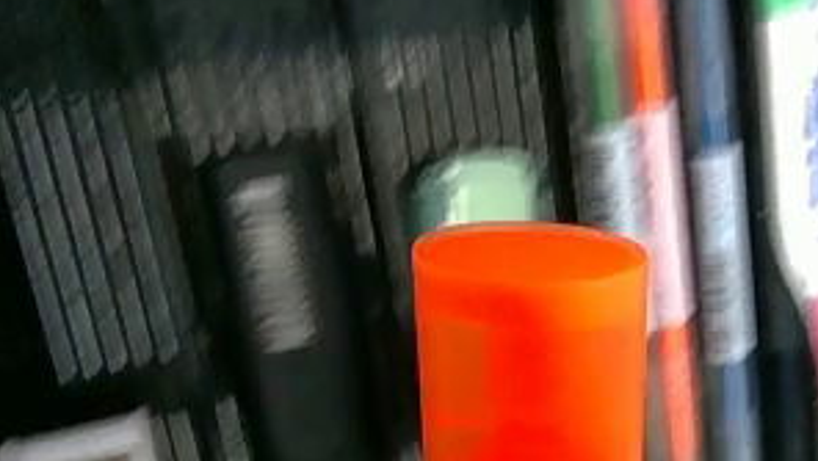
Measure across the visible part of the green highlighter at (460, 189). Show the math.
Actual span ≈ 2.8 cm
Edges: (405, 197), (539, 179)
Span in the image = √((539 - 405)² + (197 - 179)²) = 135 px
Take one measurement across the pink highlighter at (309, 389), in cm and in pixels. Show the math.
Actual span ≈ 2.4 cm
Edges: (248, 399), (365, 380)
Span in the image = √((365 - 248)² + (399 - 380)²) = 119 px
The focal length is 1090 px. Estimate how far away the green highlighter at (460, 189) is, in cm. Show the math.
Distance from the camera = focal length × actual span / span in the image = 1090 × 2.8 / 135 = 22.6 cm
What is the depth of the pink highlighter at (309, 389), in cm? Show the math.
Distance from the camera = focal length × actual span / span in the image = 1090 × 2.4 / 119 = 22.0 cm
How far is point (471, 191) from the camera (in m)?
0.22
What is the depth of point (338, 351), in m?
0.23
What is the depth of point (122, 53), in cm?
20.5
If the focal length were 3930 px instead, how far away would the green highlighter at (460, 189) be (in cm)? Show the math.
Distance from the camera = focal length × actual span / span in the image = 3930 × 2.8 / 135 = 81.5 cm
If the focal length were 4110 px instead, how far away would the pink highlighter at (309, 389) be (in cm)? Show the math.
Distance from the camera = focal length × actual span / span in the image = 4110 × 2.4 / 119 = 82.9 cm
